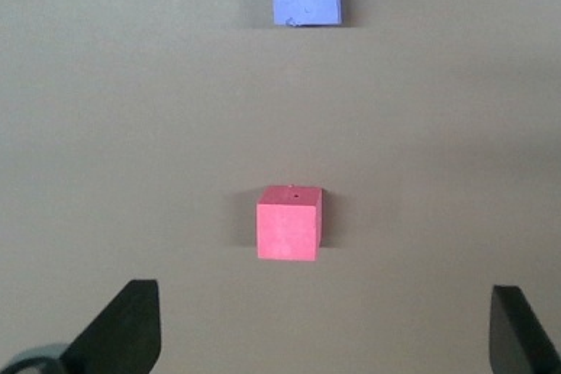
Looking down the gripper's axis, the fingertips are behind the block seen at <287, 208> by 0.394 m.
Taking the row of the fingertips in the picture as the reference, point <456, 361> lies below it.
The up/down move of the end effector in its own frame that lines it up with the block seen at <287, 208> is 0.076 m down.
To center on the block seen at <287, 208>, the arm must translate left.
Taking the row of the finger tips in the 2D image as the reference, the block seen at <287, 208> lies above it.
